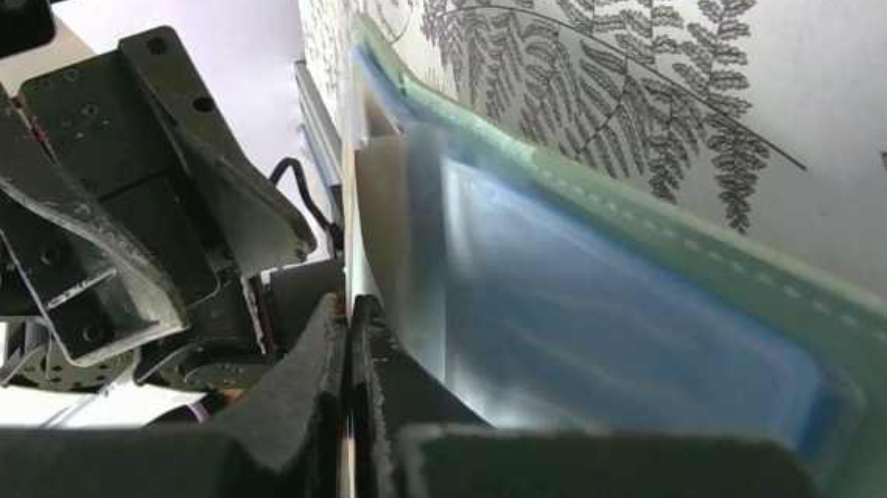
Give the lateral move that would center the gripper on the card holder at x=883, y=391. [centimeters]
right 6.1 cm
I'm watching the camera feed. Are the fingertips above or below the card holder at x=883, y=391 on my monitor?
above
